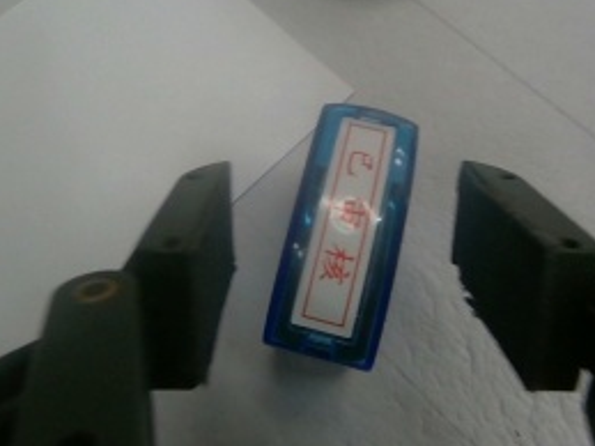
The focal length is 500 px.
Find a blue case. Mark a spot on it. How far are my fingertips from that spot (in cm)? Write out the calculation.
Where the fingertips would meet: at (339, 200), depth ≈ 11.2 cm
Blue case: at (338, 256), depth ≈ 8.3 cm
Ahead = object depth − fingertip depth = 8.3 − 11.2 = -2.9 cm
Right of the fingertips ≈ -0.2 cm
Down from the fingertips ≈ 0.7 cm
Distance = √(ahead² + right² + down²) = √((-2.9)² + (-0.2)² + 0.7²) = 3.0 cm
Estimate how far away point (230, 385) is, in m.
0.131
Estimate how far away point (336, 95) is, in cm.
15.7
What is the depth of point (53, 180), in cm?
15.0
